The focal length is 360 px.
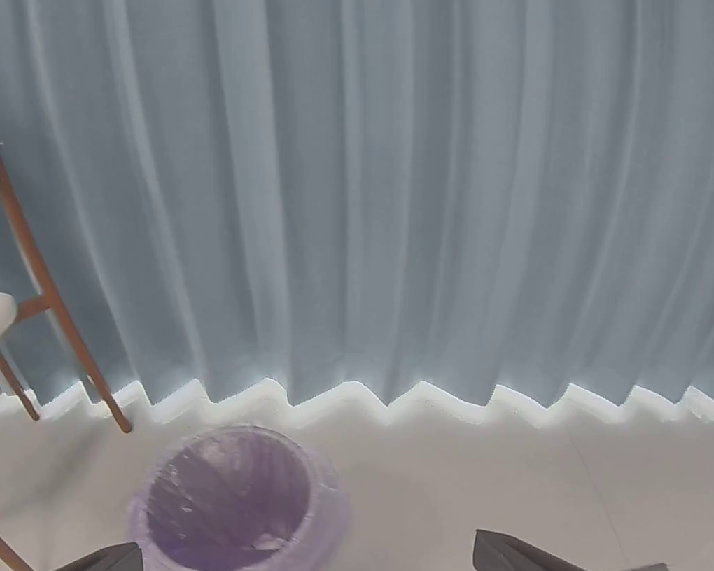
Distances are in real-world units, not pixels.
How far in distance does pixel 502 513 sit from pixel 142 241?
94.9 cm

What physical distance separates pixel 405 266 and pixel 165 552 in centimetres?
60.6

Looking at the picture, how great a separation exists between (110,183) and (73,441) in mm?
675

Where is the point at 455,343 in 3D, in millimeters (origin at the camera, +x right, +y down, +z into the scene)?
(231, 128, 835)

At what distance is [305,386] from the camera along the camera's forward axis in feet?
2.730

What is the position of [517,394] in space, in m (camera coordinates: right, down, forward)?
(0.451, 0.282, 0.938)

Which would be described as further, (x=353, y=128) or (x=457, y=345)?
(x=457, y=345)

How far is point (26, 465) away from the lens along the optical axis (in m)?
0.626

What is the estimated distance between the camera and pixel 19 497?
53.5 cm

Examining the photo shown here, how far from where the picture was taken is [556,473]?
68.9 centimetres

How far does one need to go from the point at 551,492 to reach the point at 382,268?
593 millimetres

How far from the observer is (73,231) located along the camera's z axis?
68.6 centimetres

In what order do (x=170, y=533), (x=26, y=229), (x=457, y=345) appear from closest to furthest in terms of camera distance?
(x=170, y=533) < (x=26, y=229) < (x=457, y=345)

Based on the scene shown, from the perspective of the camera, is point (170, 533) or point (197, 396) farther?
point (197, 396)

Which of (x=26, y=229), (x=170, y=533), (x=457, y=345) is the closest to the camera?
(x=170, y=533)

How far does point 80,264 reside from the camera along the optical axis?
0.717 metres

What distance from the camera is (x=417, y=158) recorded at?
62.1 centimetres

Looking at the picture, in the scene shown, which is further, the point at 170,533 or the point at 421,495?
the point at 421,495

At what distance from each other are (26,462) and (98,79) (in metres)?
0.935

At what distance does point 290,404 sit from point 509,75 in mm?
846

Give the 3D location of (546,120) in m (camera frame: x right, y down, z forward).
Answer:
(0.316, -0.286, 0.575)

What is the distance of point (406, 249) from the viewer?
68.3 cm

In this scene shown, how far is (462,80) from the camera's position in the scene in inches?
24.46
